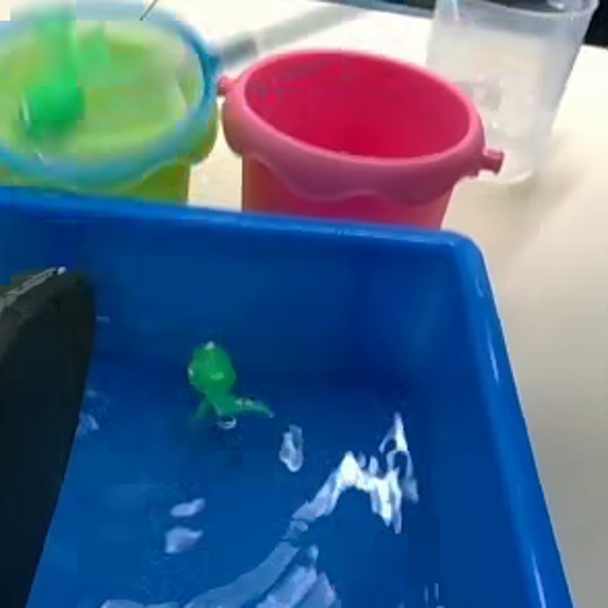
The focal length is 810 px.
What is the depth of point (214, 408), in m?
0.296
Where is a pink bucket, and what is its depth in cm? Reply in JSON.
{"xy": [302, 102], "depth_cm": 39.4}
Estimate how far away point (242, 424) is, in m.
0.292
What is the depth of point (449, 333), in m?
0.276
